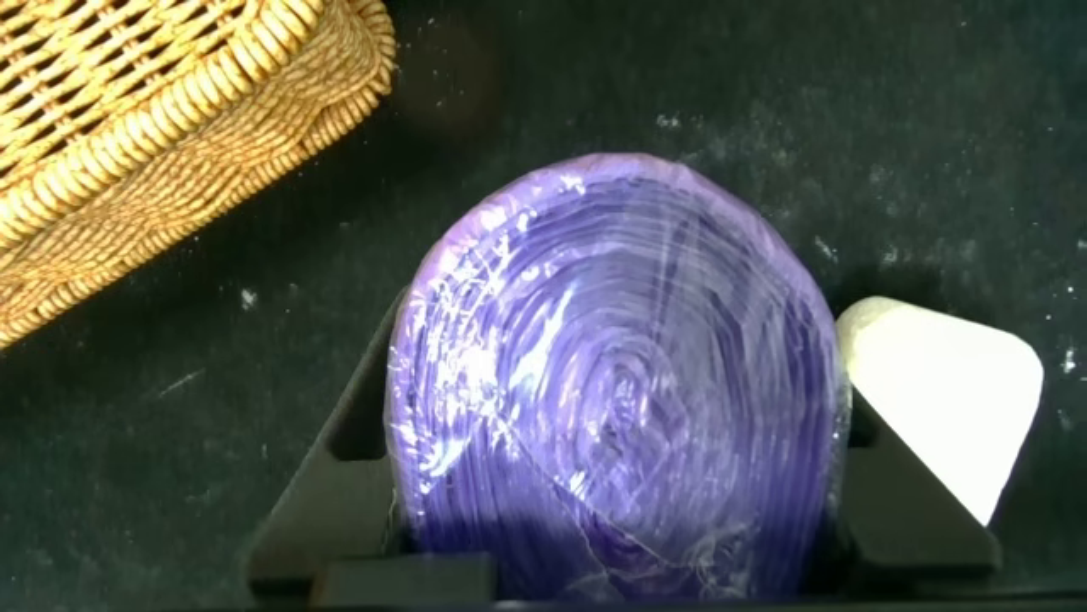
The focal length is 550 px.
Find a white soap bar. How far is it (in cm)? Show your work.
Location: (945, 373)
Edges: (877, 298), (1018, 449)
Apparent size = √((1018 - 877)² + (449 - 298)²) = 207 px
Real size ≈ 6.4 cm
Depth = focal length × real size / apparent size = 550 × 6.4 / 207 = 17.0 cm
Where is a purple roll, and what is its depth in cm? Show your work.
Location: (617, 408)
Edges: (389, 377), (843, 377)
Apparent size = 843 - 389 = 454 px
Real size ≈ 5.8 cm
Depth = focal length × real size / apparent size = 550 × 5.8 / 454 = 7.0 cm
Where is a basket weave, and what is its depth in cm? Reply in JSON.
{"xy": [175, 96], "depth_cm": 10.2}
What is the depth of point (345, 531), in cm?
6.7
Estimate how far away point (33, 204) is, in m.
0.106
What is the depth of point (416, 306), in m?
0.070
